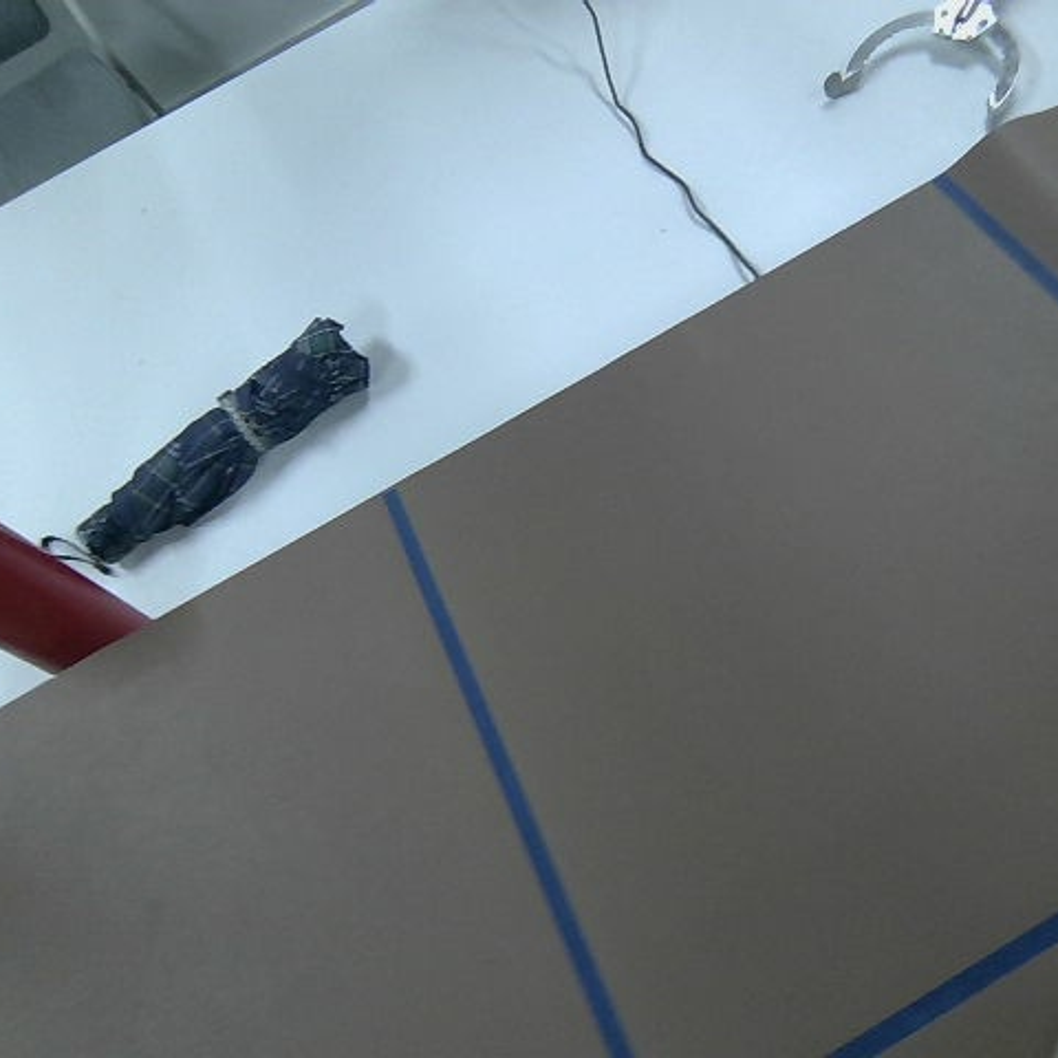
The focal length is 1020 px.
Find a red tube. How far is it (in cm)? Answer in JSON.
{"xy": [29, 607], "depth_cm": 63.3}
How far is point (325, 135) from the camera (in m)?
1.007
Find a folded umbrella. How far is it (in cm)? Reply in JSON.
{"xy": [223, 439], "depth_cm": 81.4}
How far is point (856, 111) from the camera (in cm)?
85.7
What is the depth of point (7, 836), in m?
0.585
